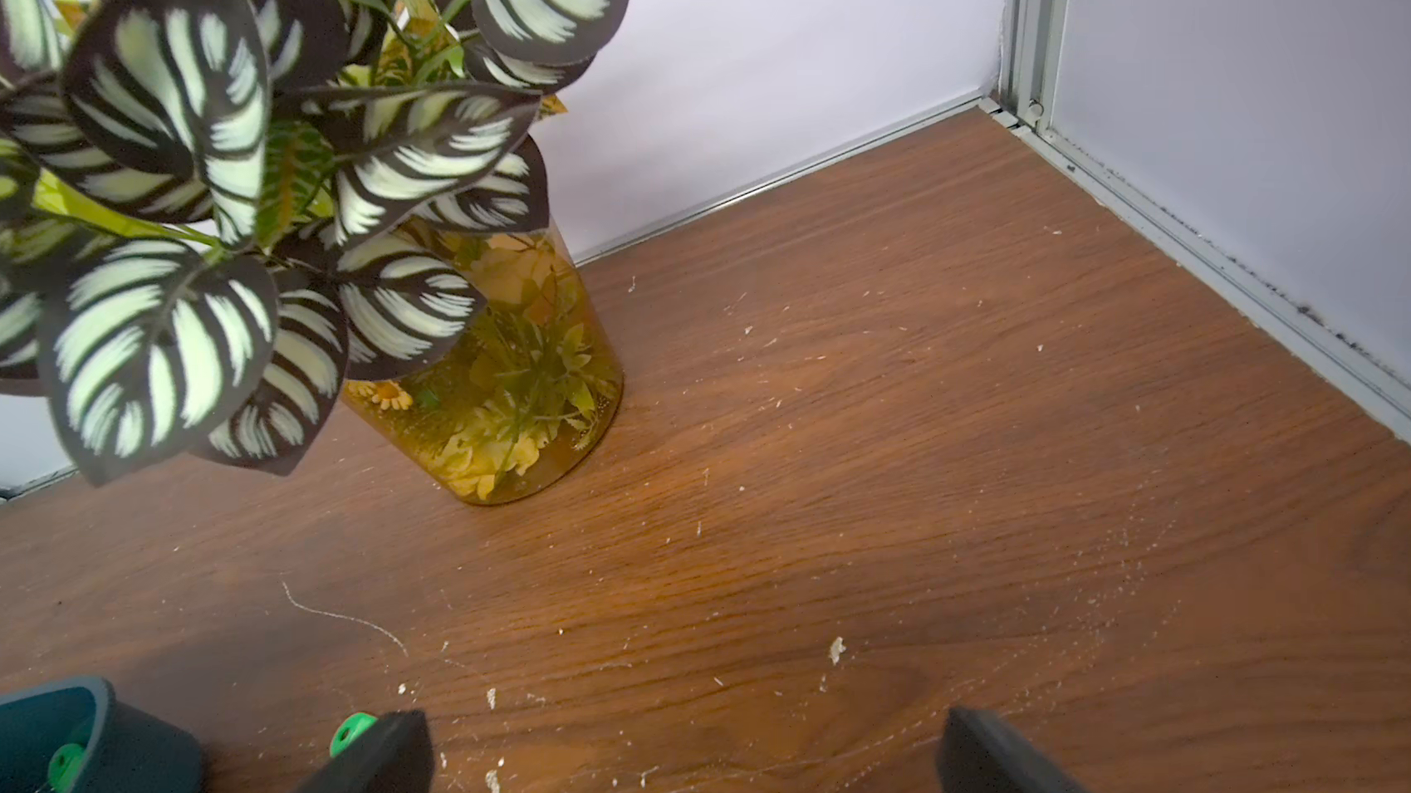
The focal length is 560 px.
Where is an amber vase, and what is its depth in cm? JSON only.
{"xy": [496, 418], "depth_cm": 31.6}
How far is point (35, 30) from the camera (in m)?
0.15
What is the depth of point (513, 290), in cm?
28.8
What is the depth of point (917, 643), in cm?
22.4
